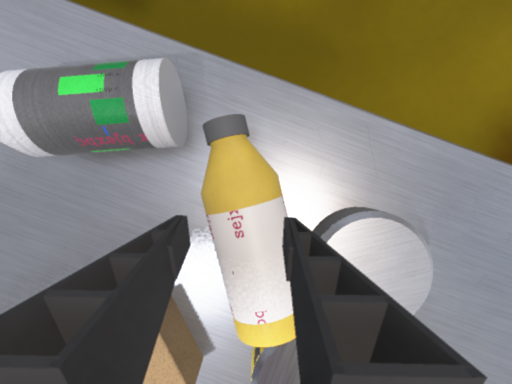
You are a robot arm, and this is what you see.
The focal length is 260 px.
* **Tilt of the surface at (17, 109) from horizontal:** 9°
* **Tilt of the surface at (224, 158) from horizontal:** 30°
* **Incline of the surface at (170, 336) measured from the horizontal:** 90°
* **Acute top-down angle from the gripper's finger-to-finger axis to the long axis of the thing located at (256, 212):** 75°
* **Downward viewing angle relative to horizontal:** 87°
